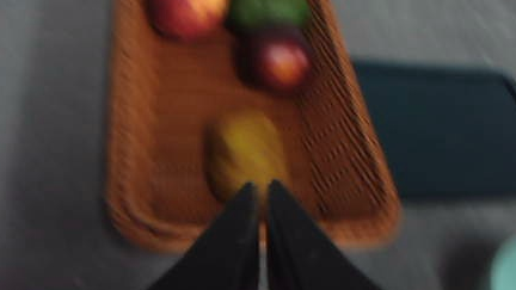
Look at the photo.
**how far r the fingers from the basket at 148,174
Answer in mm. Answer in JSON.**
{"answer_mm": 278}

